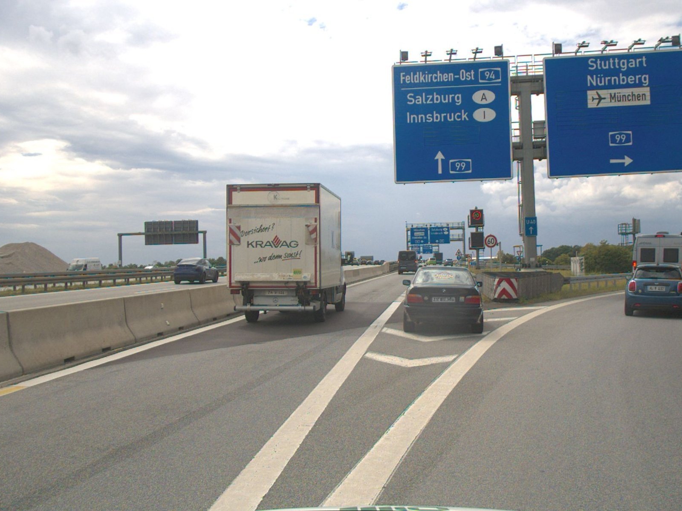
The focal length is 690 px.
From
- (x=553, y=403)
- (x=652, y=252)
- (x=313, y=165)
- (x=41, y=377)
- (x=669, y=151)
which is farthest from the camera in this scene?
(x=669, y=151)

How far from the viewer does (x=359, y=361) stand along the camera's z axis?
34.3ft

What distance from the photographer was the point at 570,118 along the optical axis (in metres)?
33.1

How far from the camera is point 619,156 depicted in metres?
32.8

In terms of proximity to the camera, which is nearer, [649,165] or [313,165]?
[313,165]

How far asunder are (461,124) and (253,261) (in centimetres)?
2104

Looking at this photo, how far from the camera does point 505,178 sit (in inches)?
1315

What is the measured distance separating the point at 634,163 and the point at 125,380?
29695 mm

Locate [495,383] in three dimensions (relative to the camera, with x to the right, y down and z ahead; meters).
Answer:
(1.92, 1.52, 8.54)

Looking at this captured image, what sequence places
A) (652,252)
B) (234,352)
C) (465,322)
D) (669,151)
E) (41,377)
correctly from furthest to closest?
(669,151)
(652,252)
(465,322)
(234,352)
(41,377)

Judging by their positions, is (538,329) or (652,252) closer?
(538,329)

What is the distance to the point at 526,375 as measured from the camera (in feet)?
29.5

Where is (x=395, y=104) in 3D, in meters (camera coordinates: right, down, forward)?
(2.71, -7.13, 33.99)

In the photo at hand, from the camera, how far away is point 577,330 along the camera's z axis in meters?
14.8

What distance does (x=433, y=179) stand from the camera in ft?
111

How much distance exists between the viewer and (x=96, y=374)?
9352mm

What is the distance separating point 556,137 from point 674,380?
26130mm

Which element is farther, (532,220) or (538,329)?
(532,220)

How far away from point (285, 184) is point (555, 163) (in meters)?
21.8

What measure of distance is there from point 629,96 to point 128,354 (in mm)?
29044

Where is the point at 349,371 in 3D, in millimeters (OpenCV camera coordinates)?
(114, 1522, 9513)

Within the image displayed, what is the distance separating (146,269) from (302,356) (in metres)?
45.3

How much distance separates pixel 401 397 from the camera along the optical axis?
7647 mm
